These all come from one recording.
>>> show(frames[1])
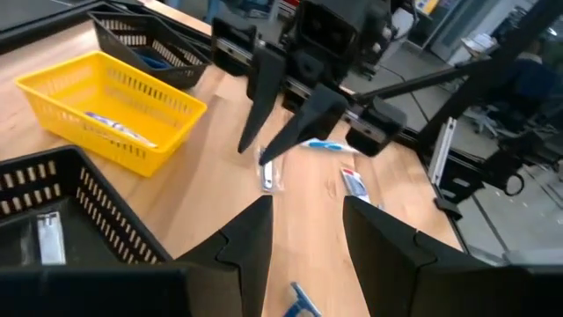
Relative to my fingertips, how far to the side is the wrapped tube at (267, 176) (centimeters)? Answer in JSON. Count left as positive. {"left_cm": 3.3}
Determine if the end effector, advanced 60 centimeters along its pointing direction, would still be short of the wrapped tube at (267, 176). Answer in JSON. {"estimate": false}
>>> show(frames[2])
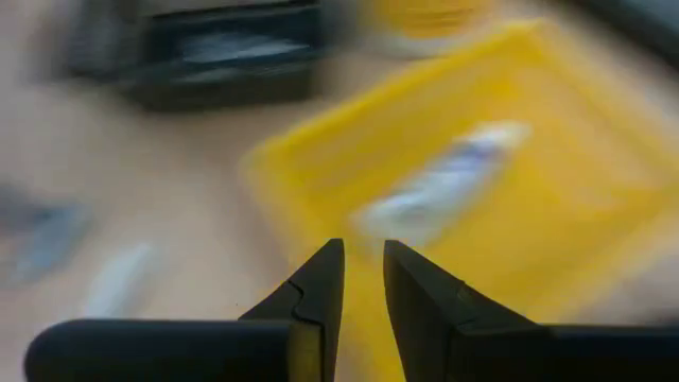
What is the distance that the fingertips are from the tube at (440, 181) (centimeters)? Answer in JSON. {"estimate_cm": 8.0}
